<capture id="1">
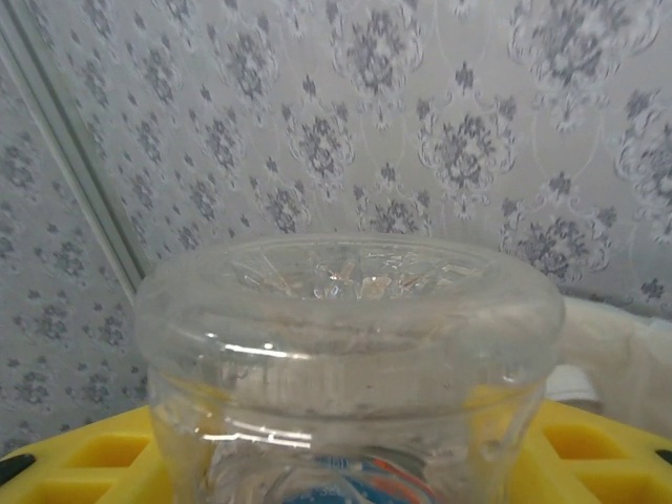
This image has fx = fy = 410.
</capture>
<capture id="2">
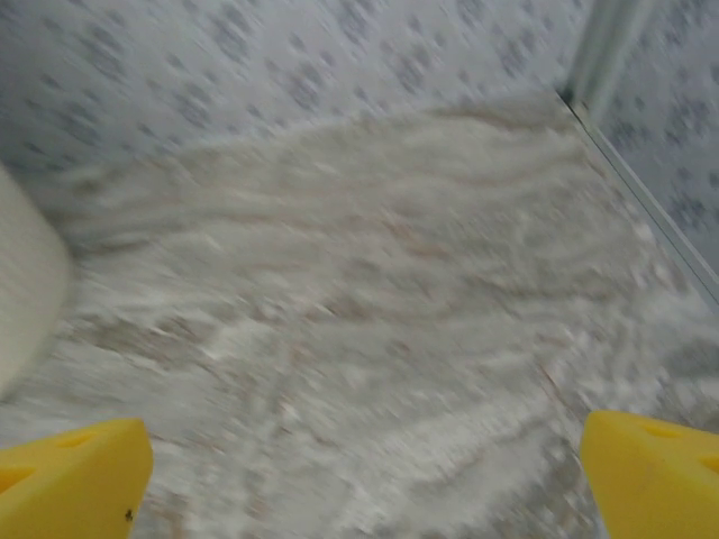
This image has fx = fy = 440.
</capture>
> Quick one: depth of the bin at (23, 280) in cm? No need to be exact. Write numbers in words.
Thirty centimetres.
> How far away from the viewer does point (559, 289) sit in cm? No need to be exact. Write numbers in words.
Thirty-four centimetres.
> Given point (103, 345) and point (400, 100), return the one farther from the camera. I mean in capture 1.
Point (103, 345).
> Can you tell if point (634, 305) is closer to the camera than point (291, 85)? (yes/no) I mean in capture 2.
Yes.
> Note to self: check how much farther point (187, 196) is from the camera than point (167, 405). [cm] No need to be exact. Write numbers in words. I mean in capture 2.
Twelve centimetres.
